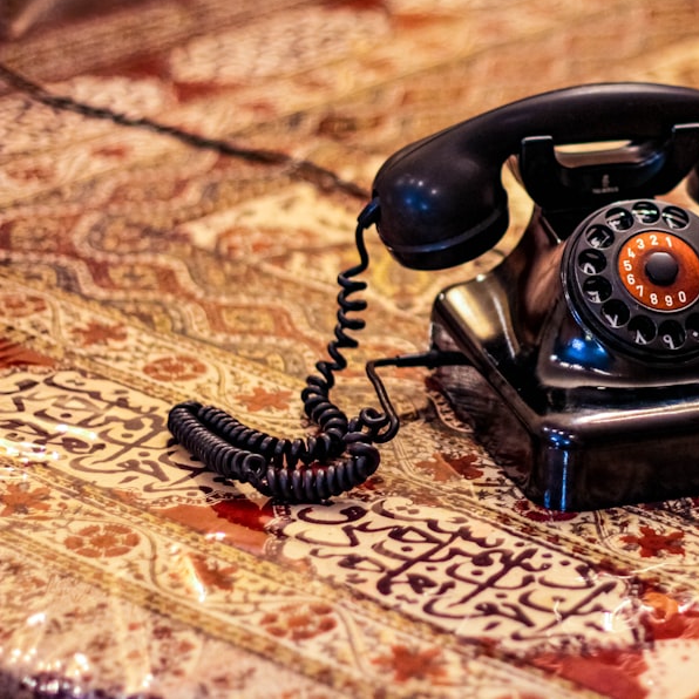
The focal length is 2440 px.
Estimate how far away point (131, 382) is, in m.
1.399
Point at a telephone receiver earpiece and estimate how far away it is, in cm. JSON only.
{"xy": [570, 189], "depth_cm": 134.5}
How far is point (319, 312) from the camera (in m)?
1.520
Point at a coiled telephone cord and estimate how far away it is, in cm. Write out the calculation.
Location: (312, 452)
Edge pixels: (249, 482), (375, 205)
Size in pixels = √((375 - 249)² + (482 - 205)²) = 304 px
Physical size ≈ 16.2 cm
Depth = focal length · physical size / size in pixels = 2440 · 16.2 / 304 = 130.0 cm
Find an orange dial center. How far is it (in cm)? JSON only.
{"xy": [660, 271], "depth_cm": 127.6}
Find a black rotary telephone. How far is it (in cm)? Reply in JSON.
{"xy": [577, 309], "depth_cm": 127.4}
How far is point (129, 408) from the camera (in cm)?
136.7
